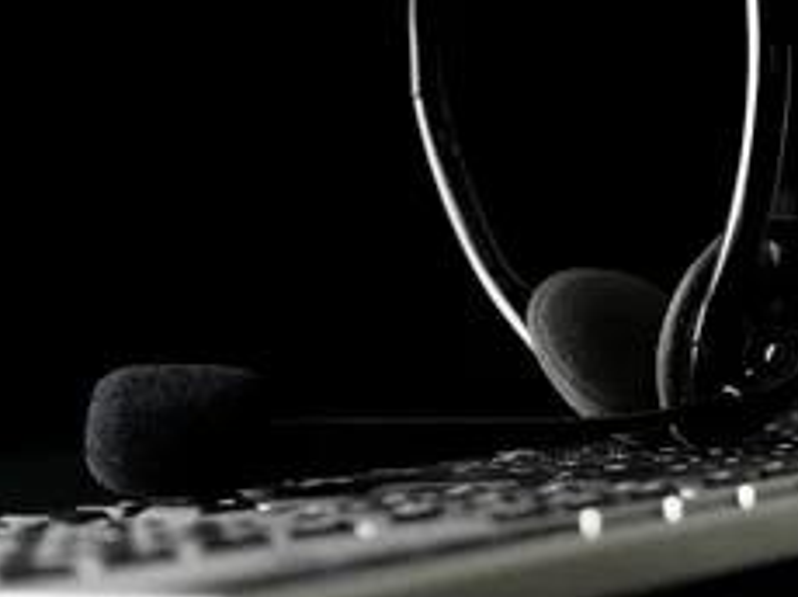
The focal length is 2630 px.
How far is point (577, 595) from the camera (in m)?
0.43
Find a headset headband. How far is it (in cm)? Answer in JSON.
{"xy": [761, 53], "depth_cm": 63.1}
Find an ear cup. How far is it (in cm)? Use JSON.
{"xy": [778, 310], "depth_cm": 67.2}
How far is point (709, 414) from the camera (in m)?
0.62
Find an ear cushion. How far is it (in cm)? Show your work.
Pixel: (678, 328)
Edge pixels: (664, 404), (719, 237)
Size in pixels = sqrt((719 - 664)**2 + (404 - 237)**2) = 176 px
Physical size ~ 4.3 cm
Distance = focal length * physical size / size in pixels = 2630 * 4.3 / 176 = 64.3 cm
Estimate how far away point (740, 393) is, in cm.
63.3
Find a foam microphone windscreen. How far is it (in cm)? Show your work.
Pixel: (175, 428)
Edge pixels: (88, 446), (265, 414)
Size in pixels = sqrt((265 - 88)**2 + (446 - 414)**2) = 180 px
Physical size ~ 3.8 cm
Distance = focal length * physical size / size in pixels = 2630 * 3.8 / 180 = 55.5 cm
